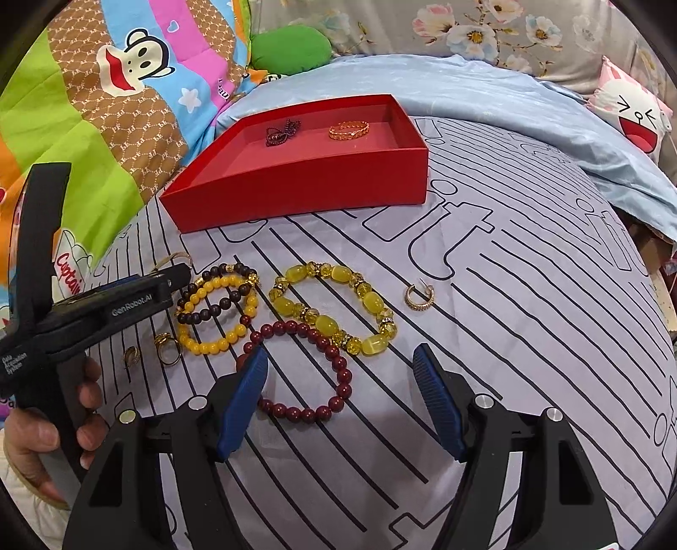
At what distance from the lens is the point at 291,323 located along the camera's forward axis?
150mm

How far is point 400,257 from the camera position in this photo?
173mm

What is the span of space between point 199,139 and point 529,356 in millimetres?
612

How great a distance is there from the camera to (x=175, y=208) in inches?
8.08

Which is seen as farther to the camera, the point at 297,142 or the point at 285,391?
the point at 297,142

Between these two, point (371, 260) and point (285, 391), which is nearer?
point (285, 391)

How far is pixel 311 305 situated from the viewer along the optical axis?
0.531ft

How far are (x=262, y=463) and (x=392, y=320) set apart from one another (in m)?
0.104

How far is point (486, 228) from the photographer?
178 millimetres

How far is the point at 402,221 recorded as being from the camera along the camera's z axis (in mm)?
194

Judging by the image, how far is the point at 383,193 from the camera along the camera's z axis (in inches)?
7.66

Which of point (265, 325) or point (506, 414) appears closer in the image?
point (506, 414)

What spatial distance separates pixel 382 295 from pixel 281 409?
0.087 m

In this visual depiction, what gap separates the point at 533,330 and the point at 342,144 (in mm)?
299

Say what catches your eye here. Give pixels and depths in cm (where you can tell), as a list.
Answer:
- gold hoop earring (418, 295)
- dark brown bead bracelet (212, 295)
- gold chain ring (349, 128)
- dark beaded chain (282, 132)
- yellow bead bracelet (220, 314)
- red tray (296, 190): 19.4 cm

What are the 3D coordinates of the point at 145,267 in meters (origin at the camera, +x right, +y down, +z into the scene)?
(-0.201, -0.018, 0.217)

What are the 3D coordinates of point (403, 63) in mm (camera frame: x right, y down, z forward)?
(233, -816, 686)

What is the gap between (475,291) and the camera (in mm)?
148
